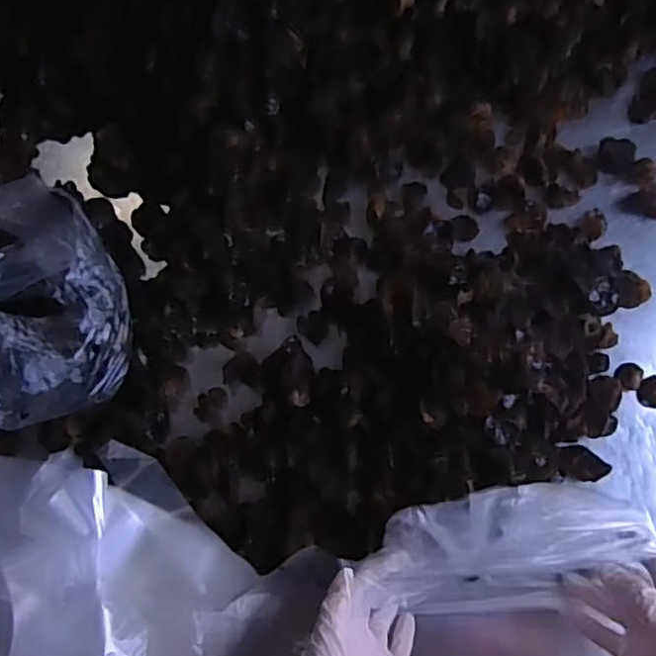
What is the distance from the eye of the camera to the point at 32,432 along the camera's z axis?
62.3cm

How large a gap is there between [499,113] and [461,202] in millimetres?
107

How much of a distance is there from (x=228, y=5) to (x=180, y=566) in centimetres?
47.2

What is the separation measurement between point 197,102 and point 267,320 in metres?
0.209

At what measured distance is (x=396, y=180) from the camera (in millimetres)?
661

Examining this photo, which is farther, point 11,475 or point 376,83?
point 376,83

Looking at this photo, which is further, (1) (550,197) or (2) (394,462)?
(1) (550,197)

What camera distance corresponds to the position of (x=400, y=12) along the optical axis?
2.065 feet

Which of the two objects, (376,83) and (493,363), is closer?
(493,363)

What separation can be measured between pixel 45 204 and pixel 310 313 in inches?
9.72

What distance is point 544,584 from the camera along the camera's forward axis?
21.93 inches

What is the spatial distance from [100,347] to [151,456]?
0.106 meters

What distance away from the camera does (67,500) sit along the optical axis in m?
0.544

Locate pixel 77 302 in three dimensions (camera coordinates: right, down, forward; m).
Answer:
(-0.206, -0.022, 0.558)

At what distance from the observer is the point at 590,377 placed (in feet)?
1.961

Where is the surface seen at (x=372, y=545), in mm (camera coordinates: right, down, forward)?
(38, 179, 550)

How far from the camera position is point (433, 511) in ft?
1.632

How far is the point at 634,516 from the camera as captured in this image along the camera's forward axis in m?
0.520

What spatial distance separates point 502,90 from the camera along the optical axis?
0.667 metres

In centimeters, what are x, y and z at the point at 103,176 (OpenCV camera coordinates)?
(-22.2, -15.1, 66.7)

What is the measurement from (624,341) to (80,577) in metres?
0.510
